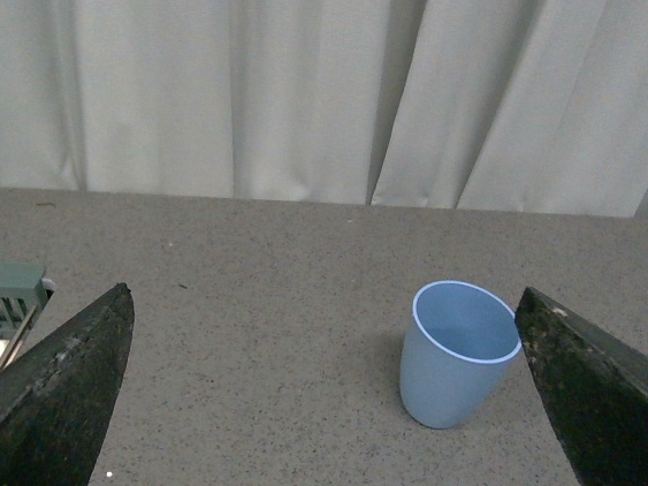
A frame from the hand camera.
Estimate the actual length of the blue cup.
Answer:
12.0 cm
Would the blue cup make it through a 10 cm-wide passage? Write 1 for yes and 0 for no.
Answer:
1
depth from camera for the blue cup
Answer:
32.0 cm
